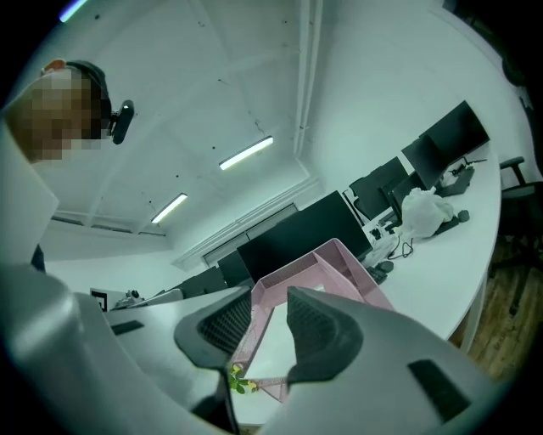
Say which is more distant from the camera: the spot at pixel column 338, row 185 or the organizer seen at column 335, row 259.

the spot at pixel column 338, row 185

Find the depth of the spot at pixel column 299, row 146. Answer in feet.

about 9.4 ft

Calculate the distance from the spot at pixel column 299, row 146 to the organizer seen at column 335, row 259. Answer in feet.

about 10.3 ft

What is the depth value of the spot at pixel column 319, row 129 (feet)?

about 7.5 ft

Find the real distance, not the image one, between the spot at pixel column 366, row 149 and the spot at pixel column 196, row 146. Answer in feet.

about 9.6 ft

